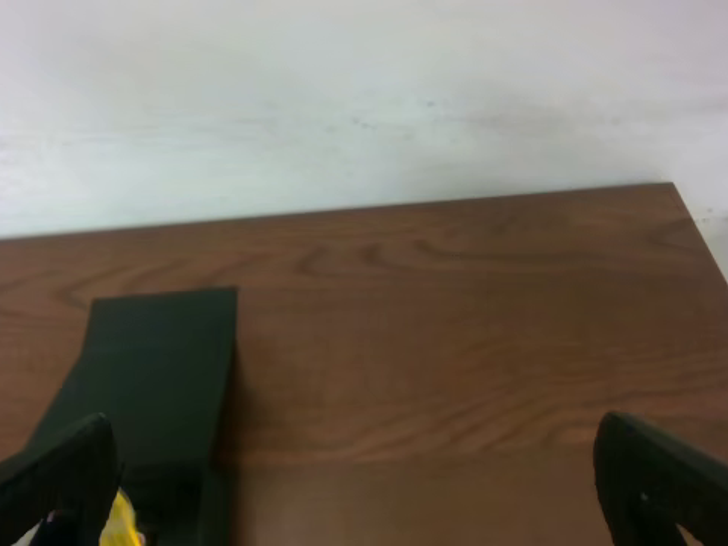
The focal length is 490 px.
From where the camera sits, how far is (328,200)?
73.2 centimetres

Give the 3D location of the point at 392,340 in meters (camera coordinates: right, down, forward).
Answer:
(0.035, 0.085, 0.622)

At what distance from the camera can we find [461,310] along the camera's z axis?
0.641 meters

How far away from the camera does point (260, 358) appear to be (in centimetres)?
61.3

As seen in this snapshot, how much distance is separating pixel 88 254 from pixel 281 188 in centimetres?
29.8

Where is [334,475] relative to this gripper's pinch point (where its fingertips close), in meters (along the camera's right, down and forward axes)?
(-0.030, 0.189, 0.446)

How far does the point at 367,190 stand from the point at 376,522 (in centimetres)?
43.4

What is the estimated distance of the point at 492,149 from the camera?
0.678 m

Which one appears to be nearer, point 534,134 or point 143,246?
point 534,134

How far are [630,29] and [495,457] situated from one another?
498 mm

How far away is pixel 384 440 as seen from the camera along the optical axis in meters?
0.559

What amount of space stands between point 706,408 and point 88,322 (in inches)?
30.13

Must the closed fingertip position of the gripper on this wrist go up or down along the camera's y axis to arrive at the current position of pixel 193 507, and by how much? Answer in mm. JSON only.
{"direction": "down", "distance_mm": 198}

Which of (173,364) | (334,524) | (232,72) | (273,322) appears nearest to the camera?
(334,524)

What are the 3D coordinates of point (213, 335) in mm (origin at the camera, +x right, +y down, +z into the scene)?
(-195, 81, 628)

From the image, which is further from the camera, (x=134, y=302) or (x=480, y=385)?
(x=134, y=302)

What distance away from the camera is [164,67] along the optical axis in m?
0.547

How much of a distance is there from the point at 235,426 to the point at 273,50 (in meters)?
0.430

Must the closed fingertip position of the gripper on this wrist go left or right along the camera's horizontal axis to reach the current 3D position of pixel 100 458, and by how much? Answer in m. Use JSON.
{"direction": "left", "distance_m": 0.045}

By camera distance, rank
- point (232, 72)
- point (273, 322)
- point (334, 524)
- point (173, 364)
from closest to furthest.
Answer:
1. point (334, 524)
2. point (232, 72)
3. point (173, 364)
4. point (273, 322)

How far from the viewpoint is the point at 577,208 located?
722mm

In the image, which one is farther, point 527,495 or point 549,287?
point 549,287

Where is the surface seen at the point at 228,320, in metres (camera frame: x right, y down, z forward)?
(-0.178, 0.062, 0.639)

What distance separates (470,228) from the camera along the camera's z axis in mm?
707

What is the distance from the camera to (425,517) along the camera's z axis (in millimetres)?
517

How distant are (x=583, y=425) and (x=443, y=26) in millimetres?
469

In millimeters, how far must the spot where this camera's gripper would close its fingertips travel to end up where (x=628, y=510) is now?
50
